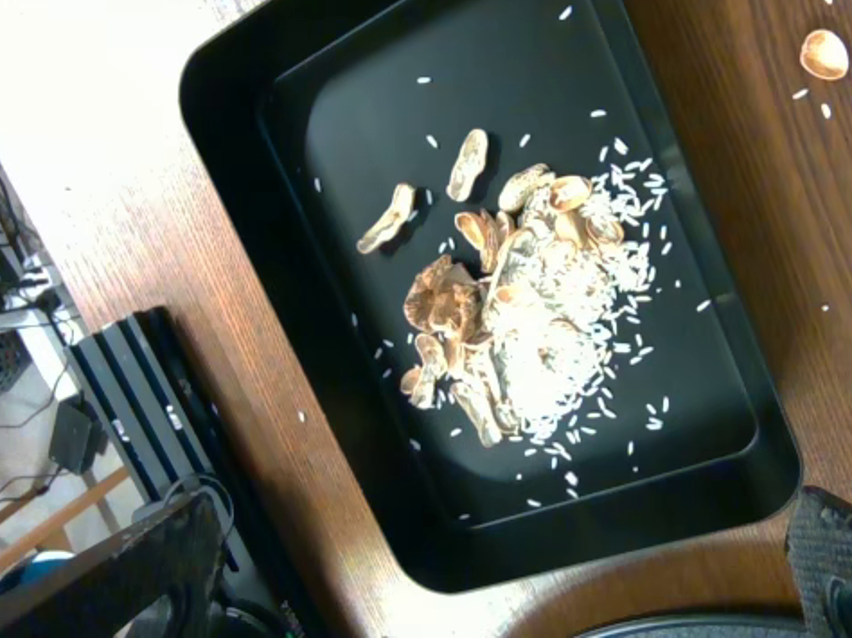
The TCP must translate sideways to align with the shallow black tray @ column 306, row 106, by 0.10 meters to the left.
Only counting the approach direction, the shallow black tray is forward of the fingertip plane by 0.22 meters.
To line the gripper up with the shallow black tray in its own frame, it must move 0.04 meters up.
